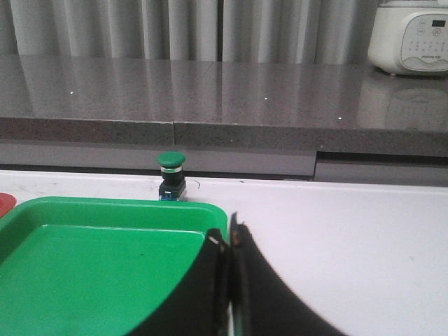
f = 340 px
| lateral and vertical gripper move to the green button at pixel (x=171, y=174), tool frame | left by 7.2 cm, down by 10.5 cm |
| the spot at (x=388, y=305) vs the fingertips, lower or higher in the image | lower |
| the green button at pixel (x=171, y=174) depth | 45.0 cm |
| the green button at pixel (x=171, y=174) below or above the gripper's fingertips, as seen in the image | above |
